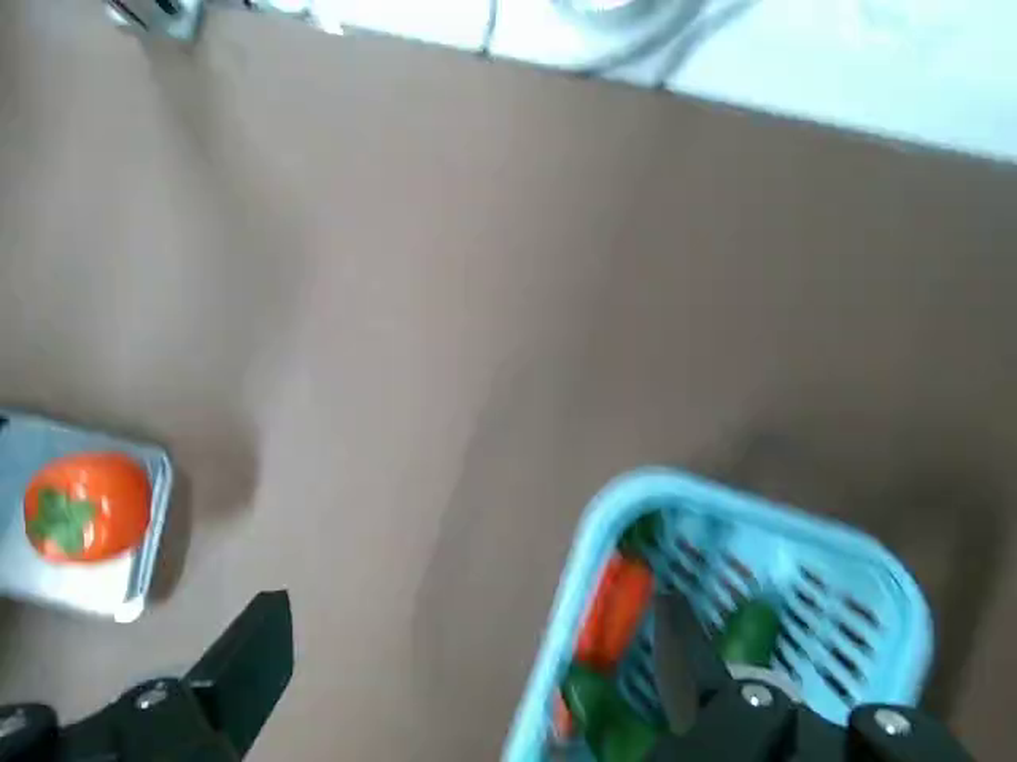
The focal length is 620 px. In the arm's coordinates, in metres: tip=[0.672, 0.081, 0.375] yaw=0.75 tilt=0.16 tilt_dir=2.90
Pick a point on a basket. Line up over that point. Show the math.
Basket: at (855, 619)
Spot straight below the gripper: (540, 457)
Gap right in the picture ~ 0.204 m
Gap up in the picture ~ -0.092 m
Picture right, in the arm's axes = (cos(yaw), sin(yaw)) = (cos(0.75), sin(0.75)) = (0.732, 0.682)
Picture up, in the arm's axes = (-sin(yaw), cos(yaw)) = (-0.682, 0.732)
Move = gap right * picture right + gap up * picture up = 0.204 * (0.732, 0.682) + (-0.092) * (-0.682, 0.732) = (0.212, 0.072) m
Goal = tip + move = (0.672, 0.081) + (0.212, 0.072) = (0.884, 0.153) m
Distance to move = sqrt(0.212**2 + 0.072**2) = 0.224 m
Lined up to begin with (within 0.02 m)? 0.224 >= 0.02, so no
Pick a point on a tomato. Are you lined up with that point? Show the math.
Tomato: at (89, 499)
Spot straight below the gripper: (540, 457)
Gap right in the picture ~ -0.323 m
Gap up in the picture ~ -0.023 m
Picture right, in the arm's axes = (cos(yaw), sin(yaw)) = (cos(0.75), sin(0.75)) = (0.732, 0.682)
Picture up, in the arm's axes = (-sin(yaw), cos(yaw)) = (-0.682, 0.732)
Move = gap right * picture right + gap up * picture up = -0.323 * (0.732, 0.682) + (-0.023) * (-0.682, 0.732) = (-0.221, -0.237) m
Goal = tip + move = (0.672, 0.081) + (-0.221, -0.237) = (0.451, -0.156) m
Distance to move = sqrt((-0.221)**2 + (-0.237)**2) = 0.324 m
Lined up (within 0.02 m)? 0.324 >= 0.02, so no
